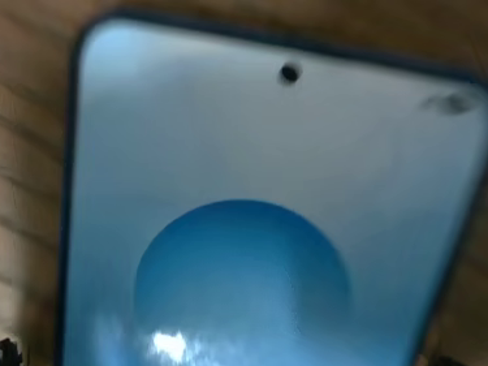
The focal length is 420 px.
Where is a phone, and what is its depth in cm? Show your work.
Location: (279, 156)
Endpoints: (63, 238), (450, 263)
Size in pixels = √((450 - 63)² + (263 - 238)²) = 388 px
Real size ≈ 7.7 cm
Distance from the camera = focal length · real size / size in pixels = 420 · 7.7 / 388 = 8.3 cm
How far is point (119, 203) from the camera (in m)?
0.082
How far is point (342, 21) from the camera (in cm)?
7.7
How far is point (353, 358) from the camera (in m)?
0.087
